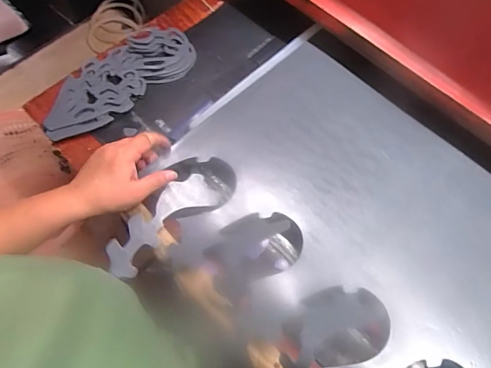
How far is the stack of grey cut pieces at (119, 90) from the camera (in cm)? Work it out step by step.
Edges: (42, 127), (188, 39)
True span ≈ 25.8 cm
Apparent span = √((188 - 42)² + (127 - 39)²) = 170 px
Focal length ≈ 410 px
Distance from the camera = focal length · true span / apparent span = 410 · 25.8 / 170 = 62.2 cm
